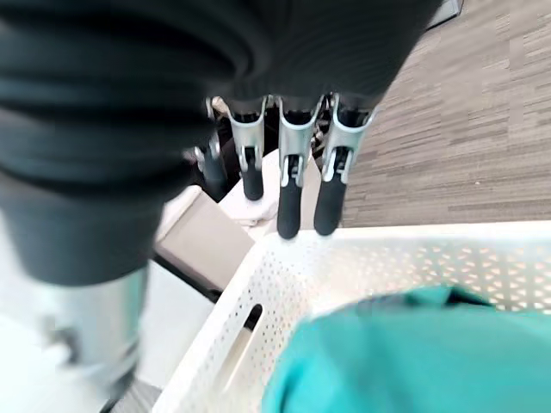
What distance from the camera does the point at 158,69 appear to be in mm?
50

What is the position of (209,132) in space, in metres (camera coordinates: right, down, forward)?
(-0.014, -0.024, 0.074)

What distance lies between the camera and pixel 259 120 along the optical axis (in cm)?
13.7

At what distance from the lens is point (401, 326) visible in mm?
178

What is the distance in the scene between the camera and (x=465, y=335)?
0.527ft

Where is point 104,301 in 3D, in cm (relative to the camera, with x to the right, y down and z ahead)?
(-5.5, 2.9, 9.6)

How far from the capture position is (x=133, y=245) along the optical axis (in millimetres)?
88

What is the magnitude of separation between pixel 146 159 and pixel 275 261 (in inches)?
11.40

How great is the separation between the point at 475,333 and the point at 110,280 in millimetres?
195

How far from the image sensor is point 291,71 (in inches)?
2.62

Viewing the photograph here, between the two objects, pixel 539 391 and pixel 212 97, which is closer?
pixel 212 97

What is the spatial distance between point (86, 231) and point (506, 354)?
20.5 cm

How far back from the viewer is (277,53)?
60mm

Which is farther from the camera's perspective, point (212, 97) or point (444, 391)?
point (444, 391)

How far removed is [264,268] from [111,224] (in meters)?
0.27

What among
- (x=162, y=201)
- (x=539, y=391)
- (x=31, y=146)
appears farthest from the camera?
(x=539, y=391)

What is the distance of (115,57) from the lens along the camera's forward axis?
4.6 centimetres

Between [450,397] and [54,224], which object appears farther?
[450,397]

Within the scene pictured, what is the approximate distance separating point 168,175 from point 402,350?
0.563 feet

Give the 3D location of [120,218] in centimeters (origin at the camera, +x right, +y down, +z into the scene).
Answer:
(-4.0, 0.0, 7.7)

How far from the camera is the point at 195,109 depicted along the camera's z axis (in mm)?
65

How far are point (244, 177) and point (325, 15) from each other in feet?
0.38

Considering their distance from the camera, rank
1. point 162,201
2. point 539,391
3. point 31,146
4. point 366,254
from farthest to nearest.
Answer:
point 366,254 → point 539,391 → point 162,201 → point 31,146
